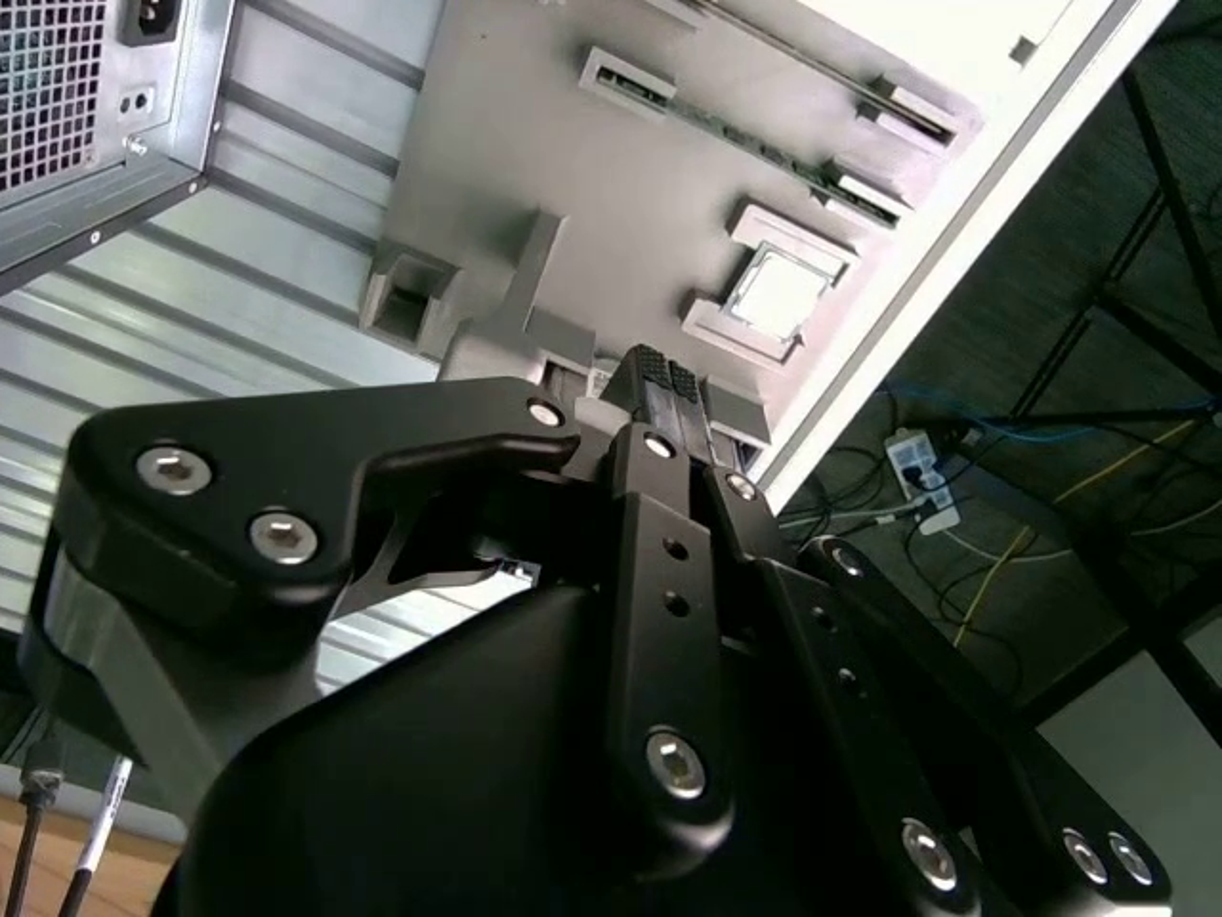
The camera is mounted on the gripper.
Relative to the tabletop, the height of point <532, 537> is 0.253 metres.
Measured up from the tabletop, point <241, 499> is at 0.284 metres.
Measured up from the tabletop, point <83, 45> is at 0.076 metres.
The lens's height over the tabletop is 0.340 metres.
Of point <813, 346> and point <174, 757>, point <813, 346> is lower.
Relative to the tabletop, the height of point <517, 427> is 0.248 metres.
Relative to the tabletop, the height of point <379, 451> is 0.267 metres.
